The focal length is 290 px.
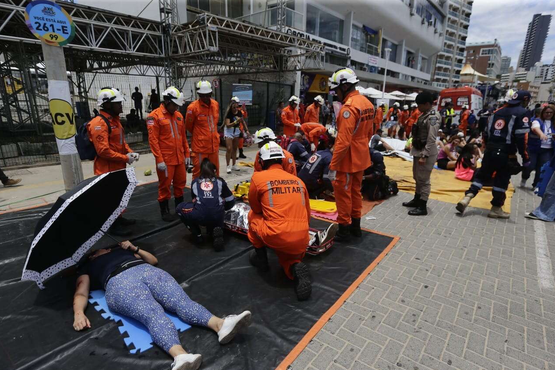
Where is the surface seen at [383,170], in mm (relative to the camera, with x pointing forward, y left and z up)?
(5952, -2164, 284)

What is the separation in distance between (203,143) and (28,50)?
519 inches

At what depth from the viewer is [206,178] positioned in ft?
13.0

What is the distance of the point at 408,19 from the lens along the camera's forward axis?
103 feet

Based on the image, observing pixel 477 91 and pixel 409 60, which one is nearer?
pixel 477 91

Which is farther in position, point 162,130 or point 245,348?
point 162,130

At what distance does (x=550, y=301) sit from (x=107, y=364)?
4032 mm

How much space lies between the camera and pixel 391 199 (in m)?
6.03

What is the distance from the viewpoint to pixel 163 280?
258 centimetres

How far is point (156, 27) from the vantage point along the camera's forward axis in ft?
34.0

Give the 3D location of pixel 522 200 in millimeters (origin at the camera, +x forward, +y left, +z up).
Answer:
(6124, -5144, -332)

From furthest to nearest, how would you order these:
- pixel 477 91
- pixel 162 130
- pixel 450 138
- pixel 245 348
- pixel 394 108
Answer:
pixel 477 91, pixel 394 108, pixel 450 138, pixel 162 130, pixel 245 348

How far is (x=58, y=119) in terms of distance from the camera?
169 inches

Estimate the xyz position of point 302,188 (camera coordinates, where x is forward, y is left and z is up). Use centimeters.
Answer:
(306, -26, -3)

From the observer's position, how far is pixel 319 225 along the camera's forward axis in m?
4.50

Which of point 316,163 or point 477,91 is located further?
point 477,91

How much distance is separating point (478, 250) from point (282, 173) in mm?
2965

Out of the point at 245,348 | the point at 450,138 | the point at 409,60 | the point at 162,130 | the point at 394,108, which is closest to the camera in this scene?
the point at 245,348

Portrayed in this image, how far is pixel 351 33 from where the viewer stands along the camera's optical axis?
80.1 feet

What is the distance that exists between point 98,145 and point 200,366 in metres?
3.19

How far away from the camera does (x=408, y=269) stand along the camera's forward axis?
3421mm

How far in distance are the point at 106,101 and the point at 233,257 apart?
2.77m

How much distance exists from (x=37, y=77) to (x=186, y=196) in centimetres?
1155
